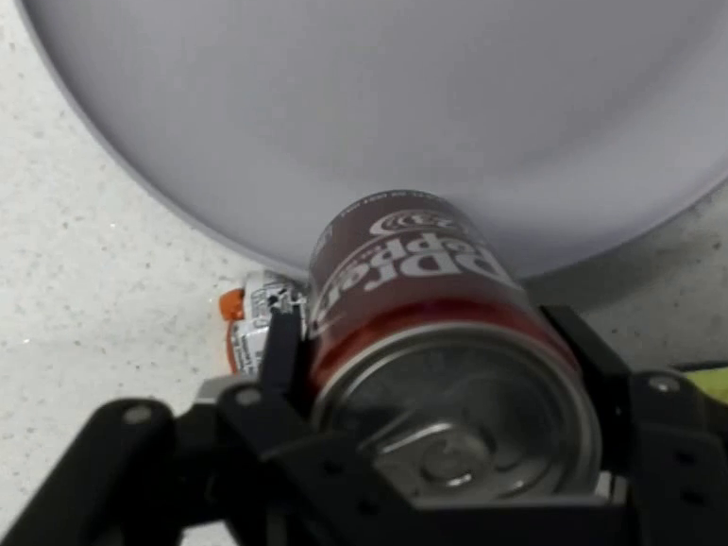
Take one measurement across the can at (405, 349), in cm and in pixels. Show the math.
True size ≈ 4.9 cm
Opposite edges: (313, 355), (561, 339)
Apparent size = √((561 − 313)² + (355 − 339)²) = 249 px
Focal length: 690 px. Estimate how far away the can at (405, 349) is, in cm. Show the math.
Distance from the camera = focal length × true size / apparent size = 690 × 4.9 / 249 = 13.6 cm
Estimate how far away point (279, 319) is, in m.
0.162
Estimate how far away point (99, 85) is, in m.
0.221
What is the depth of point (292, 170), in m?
0.234
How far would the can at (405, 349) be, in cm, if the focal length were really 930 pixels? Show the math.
Distance from the camera = focal length × true size / apparent size = 930 × 4.9 / 249 = 18.3 cm
